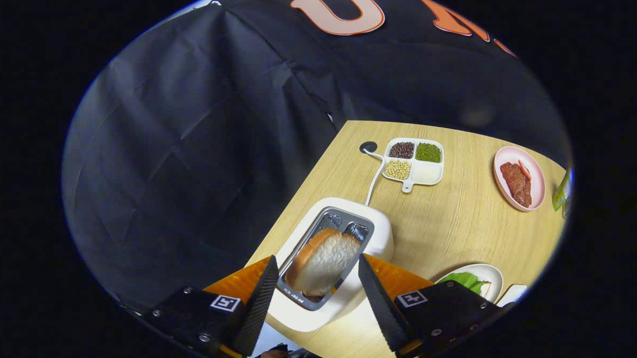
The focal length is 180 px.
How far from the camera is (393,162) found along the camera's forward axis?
1.420 ft

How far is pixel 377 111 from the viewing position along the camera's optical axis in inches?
28.96

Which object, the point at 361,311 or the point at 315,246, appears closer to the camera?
the point at 315,246

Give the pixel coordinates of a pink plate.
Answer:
[538,181]

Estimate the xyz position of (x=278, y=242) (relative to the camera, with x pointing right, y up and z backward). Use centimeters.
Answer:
(-11.1, -20.2, -45.0)

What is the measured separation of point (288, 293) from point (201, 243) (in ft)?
2.063

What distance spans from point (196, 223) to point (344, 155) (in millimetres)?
648

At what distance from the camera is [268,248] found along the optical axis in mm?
450

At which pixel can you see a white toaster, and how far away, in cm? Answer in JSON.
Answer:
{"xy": [343, 302], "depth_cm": 14.7}

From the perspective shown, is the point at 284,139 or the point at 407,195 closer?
the point at 407,195

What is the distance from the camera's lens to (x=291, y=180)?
1014 millimetres

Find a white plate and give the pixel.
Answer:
(491, 273)

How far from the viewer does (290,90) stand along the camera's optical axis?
0.775 metres

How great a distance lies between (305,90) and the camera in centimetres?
79.8

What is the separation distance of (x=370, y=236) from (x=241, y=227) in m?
0.716

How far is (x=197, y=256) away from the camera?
553mm

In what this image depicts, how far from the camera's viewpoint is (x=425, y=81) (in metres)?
0.419

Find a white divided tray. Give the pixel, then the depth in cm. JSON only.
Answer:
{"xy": [424, 173], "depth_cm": 36.8}

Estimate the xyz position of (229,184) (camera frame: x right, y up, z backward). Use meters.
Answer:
(-0.384, -0.025, -0.693)

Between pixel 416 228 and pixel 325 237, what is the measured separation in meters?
0.248

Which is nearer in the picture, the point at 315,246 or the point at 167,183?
the point at 315,246
